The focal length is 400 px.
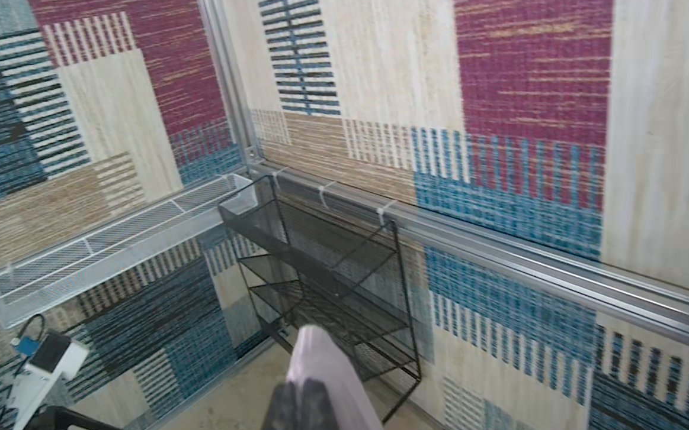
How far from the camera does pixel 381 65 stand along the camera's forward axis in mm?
498

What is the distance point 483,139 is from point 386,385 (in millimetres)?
449

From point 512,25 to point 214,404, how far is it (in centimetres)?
80.6

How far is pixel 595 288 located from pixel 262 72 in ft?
1.863

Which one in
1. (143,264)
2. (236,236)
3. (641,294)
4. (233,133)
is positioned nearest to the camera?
(641,294)

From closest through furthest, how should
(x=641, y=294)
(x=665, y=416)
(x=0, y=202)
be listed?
(x=641, y=294) → (x=665, y=416) → (x=0, y=202)

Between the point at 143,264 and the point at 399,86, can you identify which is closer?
the point at 399,86

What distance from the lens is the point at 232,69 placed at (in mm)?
759

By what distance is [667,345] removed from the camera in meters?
0.424

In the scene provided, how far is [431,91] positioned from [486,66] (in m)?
0.072

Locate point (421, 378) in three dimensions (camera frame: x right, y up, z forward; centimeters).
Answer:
(12.1, -24.8, 70.1)

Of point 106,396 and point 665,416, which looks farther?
point 106,396

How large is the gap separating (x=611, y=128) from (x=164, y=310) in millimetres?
792

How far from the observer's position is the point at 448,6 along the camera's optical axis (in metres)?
0.403

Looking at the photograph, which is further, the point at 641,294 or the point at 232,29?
the point at 232,29

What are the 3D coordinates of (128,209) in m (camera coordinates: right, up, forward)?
(-0.407, 0.011, 0.712)

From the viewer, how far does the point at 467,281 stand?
0.577 metres

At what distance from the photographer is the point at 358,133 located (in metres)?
0.588

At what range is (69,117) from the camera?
60.6cm

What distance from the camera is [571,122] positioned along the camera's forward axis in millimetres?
380

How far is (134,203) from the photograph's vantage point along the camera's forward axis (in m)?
0.716

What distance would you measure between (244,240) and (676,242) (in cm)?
73.9

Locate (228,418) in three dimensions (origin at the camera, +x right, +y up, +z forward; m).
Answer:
(-0.230, -0.368, 0.790)
